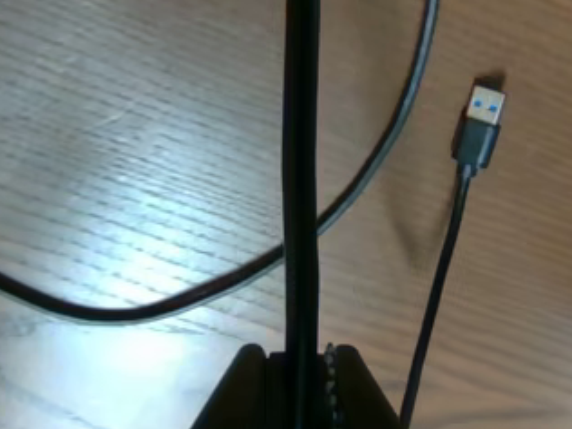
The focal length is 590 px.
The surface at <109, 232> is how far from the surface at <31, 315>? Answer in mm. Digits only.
53
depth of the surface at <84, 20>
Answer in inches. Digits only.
7.6
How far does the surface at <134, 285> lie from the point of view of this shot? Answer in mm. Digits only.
247
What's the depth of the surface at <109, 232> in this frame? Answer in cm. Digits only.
23.4
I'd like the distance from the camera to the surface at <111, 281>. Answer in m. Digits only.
0.245
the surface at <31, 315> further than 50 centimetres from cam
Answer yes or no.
no
